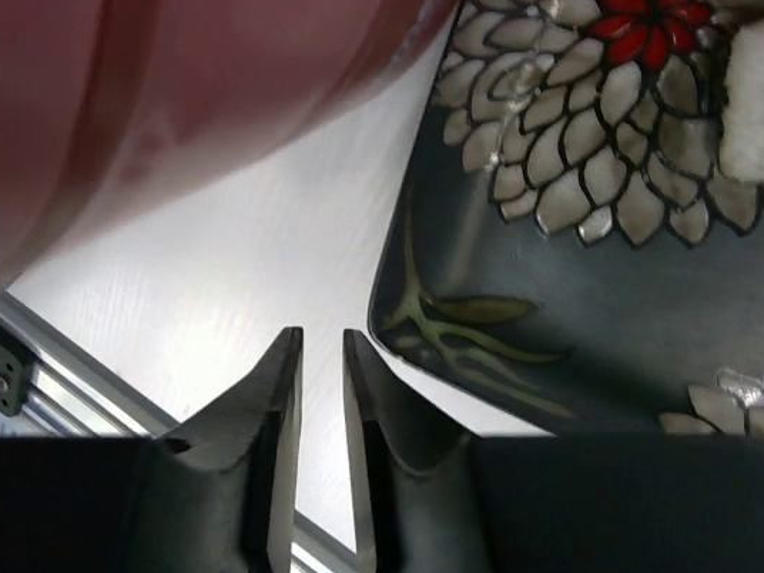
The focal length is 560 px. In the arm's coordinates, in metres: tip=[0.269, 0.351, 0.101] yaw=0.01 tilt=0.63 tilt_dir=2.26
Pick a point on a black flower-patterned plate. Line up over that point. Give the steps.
Black flower-patterned plate: at (580, 274)
Spot straight below the gripper: (399, 253)
Offset right in the picture ≈ 0.063 m
Offset up in the picture ≈ -0.003 m
Picture right, in the arm's axes = (cos(yaw), sin(yaw)) = (cos(0.01), sin(0.01)) = (1.000, 0.010)
Picture up, in the arm's axes = (-sin(yaw), cos(yaw)) = (-0.010, 1.000)
Move = offset right × picture right + offset up × picture up = 0.063 × (1.000, 0.010) + (-0.003) × (-0.010, 1.000) = (0.063, -0.002) m
Goal = tip + move = (0.269, 0.351) + (0.063, -0.002) = (0.332, 0.349) m
Distance to move = √(0.063² + (-0.002)²) = 0.063 m
Already lined up (within 0.02 m)? 0.063 ≥ 0.02, so no
